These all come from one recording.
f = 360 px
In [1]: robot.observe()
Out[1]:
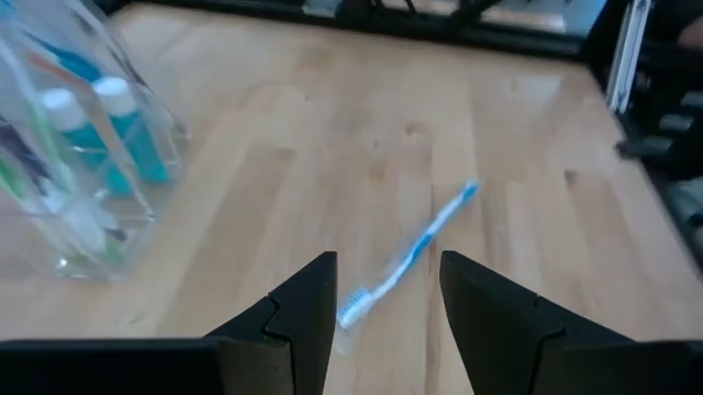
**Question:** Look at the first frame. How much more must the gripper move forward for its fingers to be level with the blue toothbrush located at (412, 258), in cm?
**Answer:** The blue toothbrush located at (412, 258) is 15.5 centimeters ahead.

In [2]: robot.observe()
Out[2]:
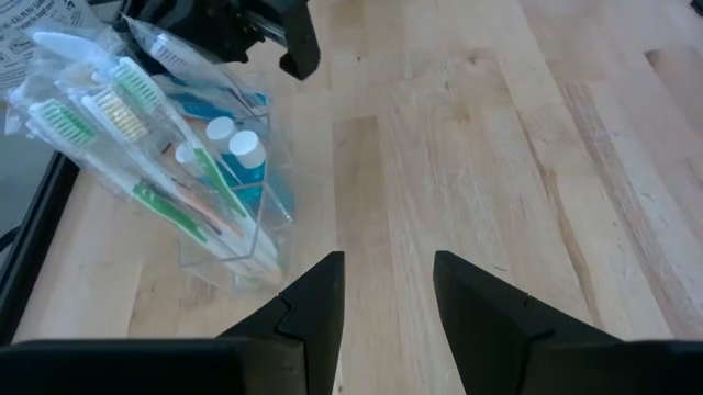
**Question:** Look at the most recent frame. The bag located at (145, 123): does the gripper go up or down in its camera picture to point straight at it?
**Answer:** Move up in the image.

